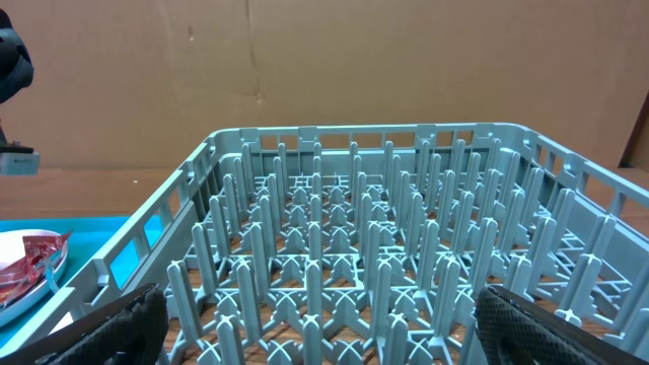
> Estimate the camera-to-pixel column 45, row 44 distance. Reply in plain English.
The range from the camera to pixel column 45, row 44 is 56.7 cm.
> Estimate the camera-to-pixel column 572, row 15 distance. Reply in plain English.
The range from the camera to pixel column 572, row 15 is 52.0 cm.
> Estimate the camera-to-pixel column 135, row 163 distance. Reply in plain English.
The range from the camera to pixel column 135, row 163 is 65.8 cm.
